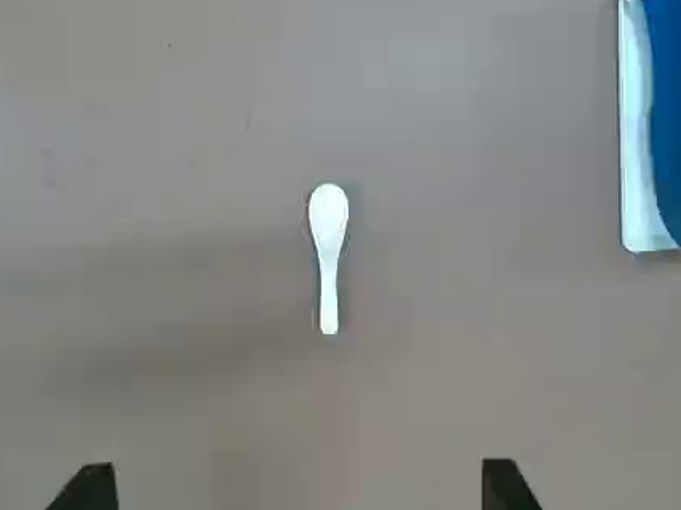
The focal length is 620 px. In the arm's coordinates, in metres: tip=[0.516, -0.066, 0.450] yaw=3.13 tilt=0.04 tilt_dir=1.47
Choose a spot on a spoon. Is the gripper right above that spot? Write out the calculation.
Spoon: pixel (328, 258)
Spot straight below the gripper: (333, 233)
Error right in the image: about -0.005 m
Error up in the image: about -0.024 m
Image right, in the arm's axes = (cos(yaw), sin(yaw)) = (cos(3.13), sin(3.13)) = (-1.000, 0.012)
Image up, in the arm's axes = (-sin(yaw), cos(yaw)) = (-0.012, -1.000)
Move = error right * image right + error up * image up = -0.005 * (-1.000, 0.012) + (-0.024) * (-0.012, -1.000) = (0.005, 0.024) m
New position = tip + move = (0.516, -0.066) + (0.005, 0.024) = (0.521, -0.042) m
Distance to move = sqrt(0.005^2 + 0.024^2) = 0.025 m
Lined up (within 0.02 m)? 0.025 >= 0.02, so no
